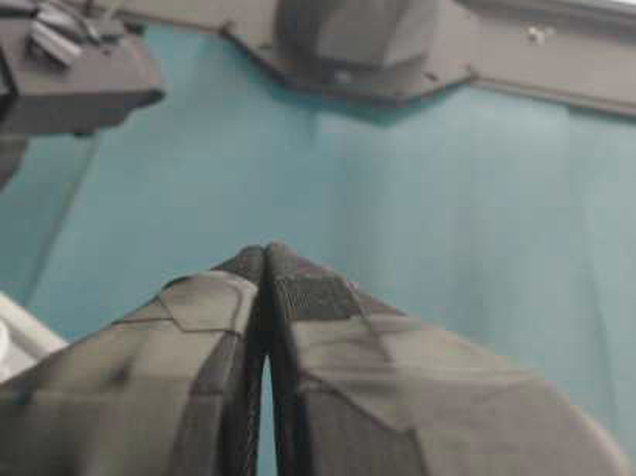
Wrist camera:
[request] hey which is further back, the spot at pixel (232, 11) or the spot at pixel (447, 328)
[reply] The spot at pixel (232, 11).
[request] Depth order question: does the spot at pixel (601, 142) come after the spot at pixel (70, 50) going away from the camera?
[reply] Yes.
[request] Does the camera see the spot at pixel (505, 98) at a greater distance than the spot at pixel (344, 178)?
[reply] Yes.
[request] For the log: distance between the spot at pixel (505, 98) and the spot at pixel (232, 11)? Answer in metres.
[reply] Approx. 0.218 meters.
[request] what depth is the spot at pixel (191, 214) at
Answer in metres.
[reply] Approx. 0.605 meters.
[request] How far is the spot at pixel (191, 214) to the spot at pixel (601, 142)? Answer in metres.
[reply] Approx. 0.320 meters.
